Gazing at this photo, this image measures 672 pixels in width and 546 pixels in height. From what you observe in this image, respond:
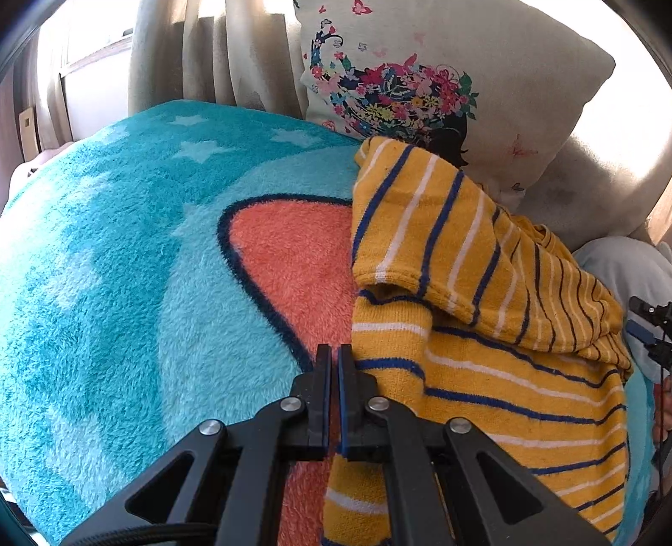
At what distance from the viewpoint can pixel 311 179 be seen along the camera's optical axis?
21.1 centimetres

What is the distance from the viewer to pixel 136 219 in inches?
5.44

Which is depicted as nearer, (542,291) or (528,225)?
(542,291)

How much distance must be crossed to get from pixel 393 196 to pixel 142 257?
0.494ft

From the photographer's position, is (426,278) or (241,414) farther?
(426,278)

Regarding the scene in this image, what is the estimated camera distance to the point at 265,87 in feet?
1.000

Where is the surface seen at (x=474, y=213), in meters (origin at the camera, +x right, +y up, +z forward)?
(0.088, 0.039, 0.147)

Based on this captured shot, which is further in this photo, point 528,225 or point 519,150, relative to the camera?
point 528,225

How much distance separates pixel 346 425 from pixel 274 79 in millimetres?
411

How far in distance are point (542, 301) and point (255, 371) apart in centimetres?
20.8

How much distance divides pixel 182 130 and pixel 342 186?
0.206 metres

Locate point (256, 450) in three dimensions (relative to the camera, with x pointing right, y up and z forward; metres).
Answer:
(-0.020, -0.045, 0.052)

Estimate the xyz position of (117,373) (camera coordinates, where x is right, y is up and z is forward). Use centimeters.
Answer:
(-10.0, -4.5, 8.2)

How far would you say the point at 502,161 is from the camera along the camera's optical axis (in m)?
0.234

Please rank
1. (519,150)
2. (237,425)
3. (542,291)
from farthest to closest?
(519,150) > (542,291) > (237,425)

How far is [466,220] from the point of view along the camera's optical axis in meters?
0.143

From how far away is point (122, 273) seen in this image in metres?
0.112

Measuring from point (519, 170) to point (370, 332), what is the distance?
0.936 ft

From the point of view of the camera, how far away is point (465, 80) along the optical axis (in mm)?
170

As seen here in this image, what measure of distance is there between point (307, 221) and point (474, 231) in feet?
0.359

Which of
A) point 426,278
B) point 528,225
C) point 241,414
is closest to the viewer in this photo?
point 241,414

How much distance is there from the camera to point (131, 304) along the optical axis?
0.104 metres

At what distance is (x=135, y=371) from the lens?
0.086 meters
